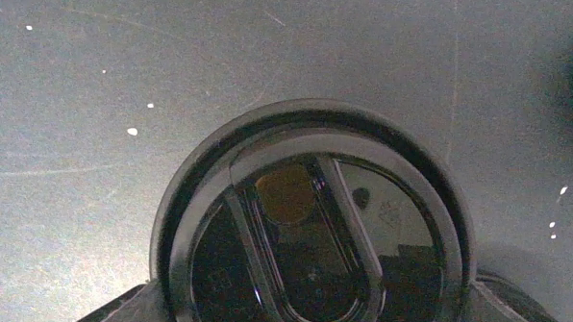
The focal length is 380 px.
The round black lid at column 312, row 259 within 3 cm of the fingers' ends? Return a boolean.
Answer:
true
